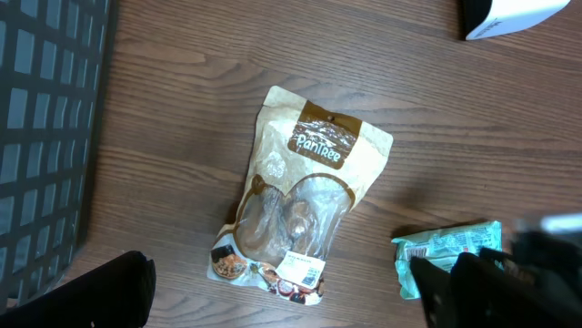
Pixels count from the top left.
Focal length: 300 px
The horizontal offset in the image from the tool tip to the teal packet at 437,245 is 6.9 inches right.
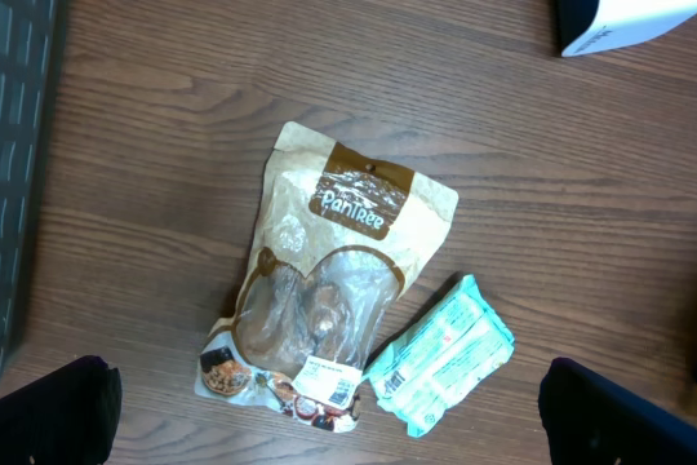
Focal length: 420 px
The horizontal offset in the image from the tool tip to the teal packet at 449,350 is 4.3 inches right.
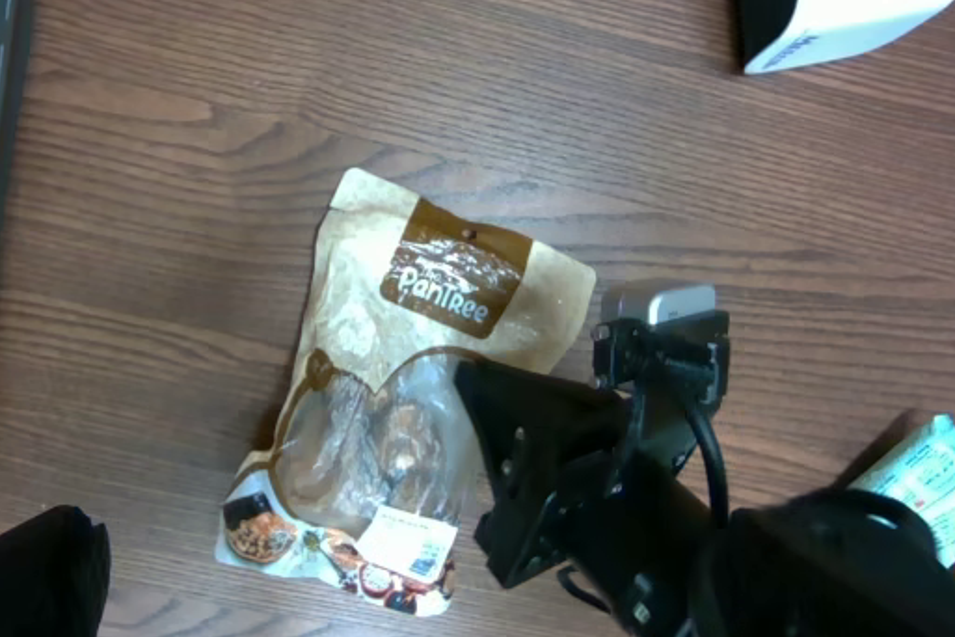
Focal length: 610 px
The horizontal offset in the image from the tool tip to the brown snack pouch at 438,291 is 1.1 inches right.
